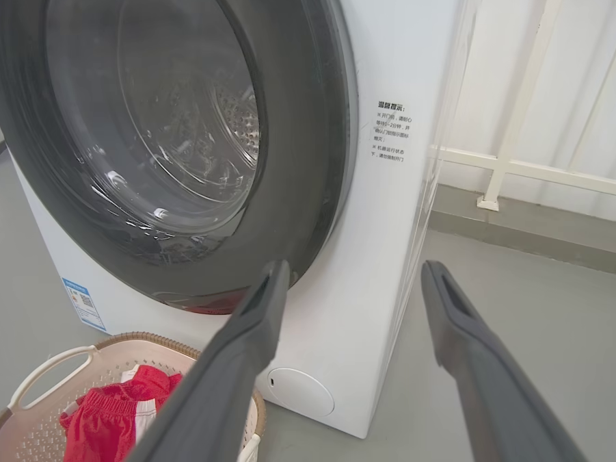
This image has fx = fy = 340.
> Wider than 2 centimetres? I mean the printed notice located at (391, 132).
yes
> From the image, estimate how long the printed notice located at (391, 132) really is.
about 4.6 centimetres
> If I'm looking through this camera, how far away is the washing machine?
about 36.4 centimetres
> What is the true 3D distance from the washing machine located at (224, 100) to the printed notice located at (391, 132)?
about 20.0 centimetres
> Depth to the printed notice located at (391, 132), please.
about 27.7 centimetres
